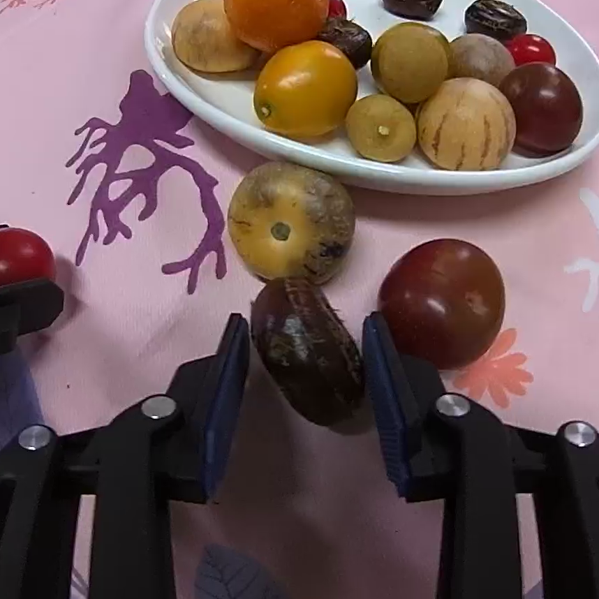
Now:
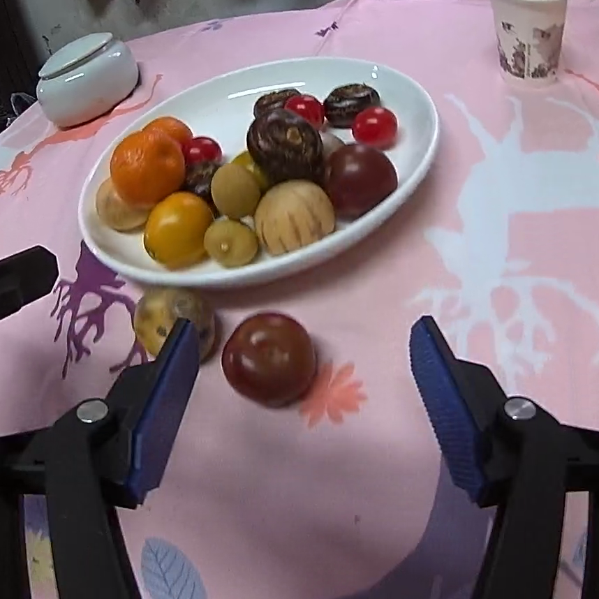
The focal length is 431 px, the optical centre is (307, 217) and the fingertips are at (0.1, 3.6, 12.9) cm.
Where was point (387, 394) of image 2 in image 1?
[554, 378]
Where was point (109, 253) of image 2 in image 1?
[195, 92]
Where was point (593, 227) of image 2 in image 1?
out of view
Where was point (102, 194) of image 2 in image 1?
[188, 17]
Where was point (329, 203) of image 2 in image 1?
[515, 123]
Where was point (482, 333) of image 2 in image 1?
out of view
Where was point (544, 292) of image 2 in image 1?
out of view
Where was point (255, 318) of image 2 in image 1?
[444, 244]
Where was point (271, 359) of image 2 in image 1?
[469, 309]
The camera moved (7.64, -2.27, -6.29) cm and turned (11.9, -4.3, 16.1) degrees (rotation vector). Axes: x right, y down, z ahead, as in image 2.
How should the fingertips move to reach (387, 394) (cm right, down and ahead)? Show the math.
Same point in image 1: (554, 378)
Lens distortion: too large to triangulate
Estimated depth ~ 17.0 cm
Right of the camera ~ 3.4 cm
Down from the camera ~ 7.5 cm
Offset = (right, down, depth) - fingertips = (3.4, 7.5, 17.0) - (0.1, 3.6, 12.9) = (3.3, 3.9, 4.1) cm
If I closed now, would that point be between the fingertips? no
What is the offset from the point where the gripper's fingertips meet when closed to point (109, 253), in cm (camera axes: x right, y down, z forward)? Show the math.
Same point in image 1: (195, 92)
Lens distortion: too large to triangulate
Estimated depth ~ 23.4 cm
Right of the camera ~ -11.7 cm
Down from the camera ~ 2.1 cm
Offset = (right, down, depth) - fingertips = (-11.7, 2.1, 23.4) - (0.1, 3.6, 12.9) = (-11.8, -1.5, 10.5) cm
If I closed now, would that point be between the fingertips? no
